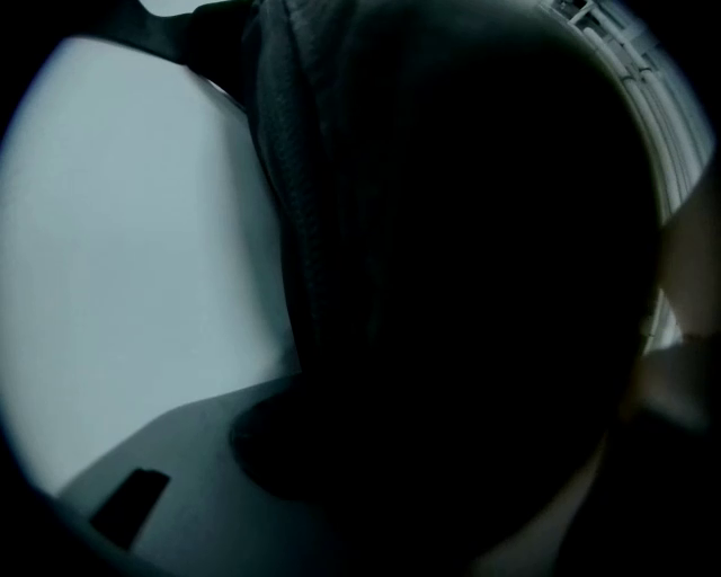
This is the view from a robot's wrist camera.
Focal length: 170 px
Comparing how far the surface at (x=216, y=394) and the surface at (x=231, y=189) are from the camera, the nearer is the surface at (x=216, y=394).
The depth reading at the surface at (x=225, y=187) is 0.097 metres.
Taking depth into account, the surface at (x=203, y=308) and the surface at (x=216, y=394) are 0.059 metres apart.
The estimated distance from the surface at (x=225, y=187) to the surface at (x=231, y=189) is 0.006 metres.
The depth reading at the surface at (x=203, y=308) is 0.083 metres.
